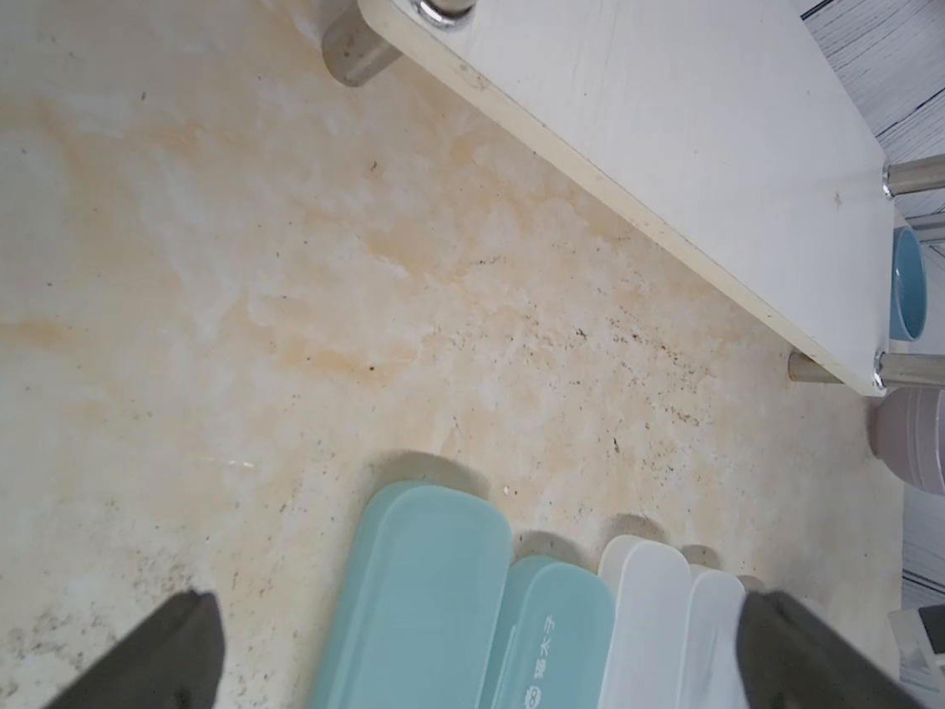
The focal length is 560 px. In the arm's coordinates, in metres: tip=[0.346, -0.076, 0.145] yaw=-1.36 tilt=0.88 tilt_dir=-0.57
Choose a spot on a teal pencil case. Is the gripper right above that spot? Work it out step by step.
Teal pencil case: at (396, 693)
Where the gripper would land: (218, 480)
Offset right in the picture ≈ 0.065 m
Offset up in the picture ≈ -0.080 m
Picture right, in the arm's axes = (cos(yaw), sin(yaw)) = (cos(-1.36), sin(-1.36)) = (0.209, -0.978)
Picture up, in the arm's axes = (-sin(yaw), cos(yaw)) = (0.978, 0.209)
Move = offset right × picture right + offset up × picture up = 0.065 × (0.209, -0.978) + (-0.080) × (0.978, 0.209) = (-0.065, -0.080) m
New position = tip + move = (0.346, -0.076) + (-0.065, -0.080) = (0.281, -0.156) m
Length of the move = √((-0.065)² + (-0.080)²) = 0.103 m
Lined up (within 0.02 m)? 0.103 ≥ 0.02, so no
